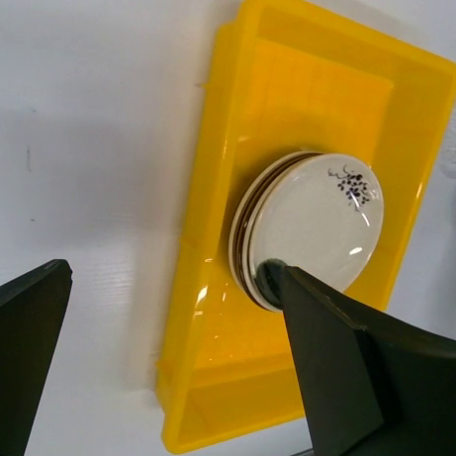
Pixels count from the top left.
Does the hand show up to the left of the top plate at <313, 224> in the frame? Yes.
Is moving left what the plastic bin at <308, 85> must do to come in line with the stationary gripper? Yes.
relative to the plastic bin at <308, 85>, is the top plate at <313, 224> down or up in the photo down
